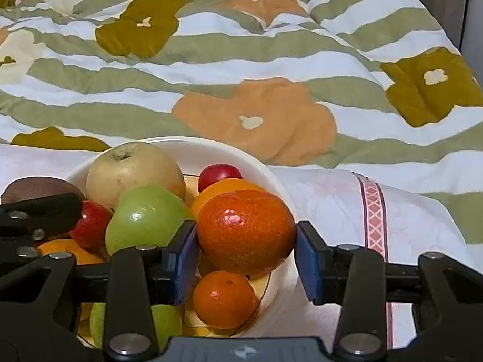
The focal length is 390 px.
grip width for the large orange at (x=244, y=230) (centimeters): 3.4
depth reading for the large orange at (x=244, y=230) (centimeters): 12.9
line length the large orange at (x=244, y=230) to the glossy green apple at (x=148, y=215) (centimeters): 9.2
